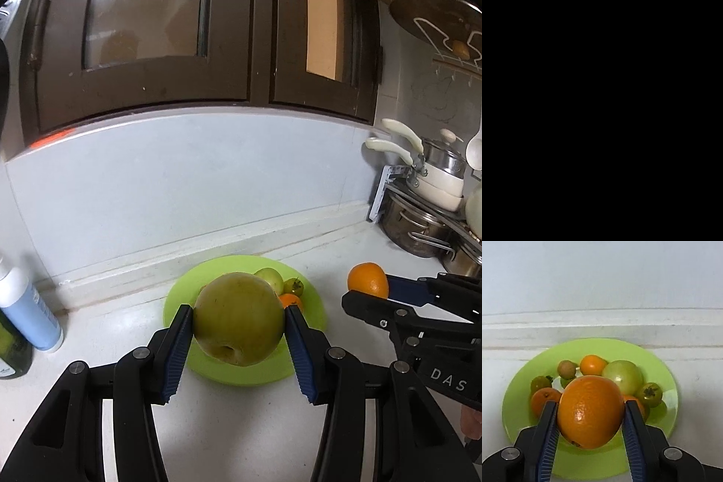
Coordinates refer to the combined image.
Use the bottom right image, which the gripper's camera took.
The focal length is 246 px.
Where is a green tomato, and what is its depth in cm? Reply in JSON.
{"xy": [623, 376], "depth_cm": 27.8}
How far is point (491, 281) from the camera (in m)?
0.354
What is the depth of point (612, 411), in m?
0.102
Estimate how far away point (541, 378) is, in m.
0.309
